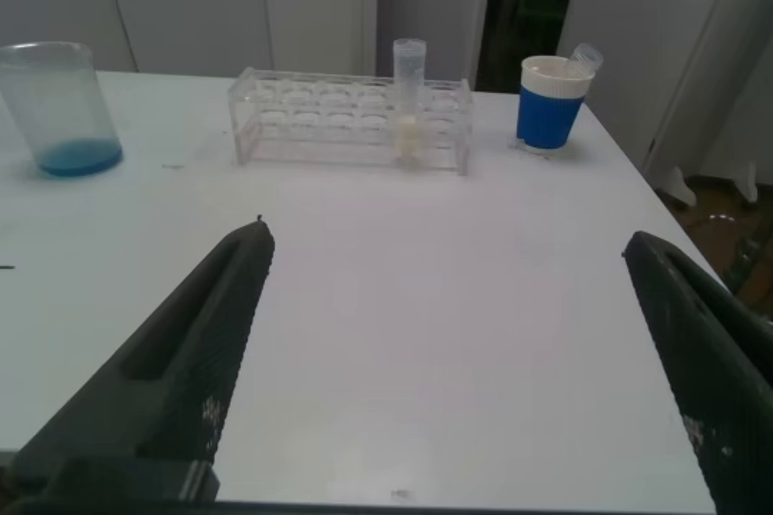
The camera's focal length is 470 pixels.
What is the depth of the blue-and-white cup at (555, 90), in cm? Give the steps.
Real size ≈ 10.0 cm
Endpoints: (550, 149), (559, 58)
Size in the image = sqrt((559 - 550)^2 + (149 - 58)^2) = 91 px
Distance = focal length * real size / size in the image = 470 * 10.0 / 91 = 51.6 cm
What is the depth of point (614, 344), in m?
0.324
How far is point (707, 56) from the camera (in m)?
1.435
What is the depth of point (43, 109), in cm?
39.5
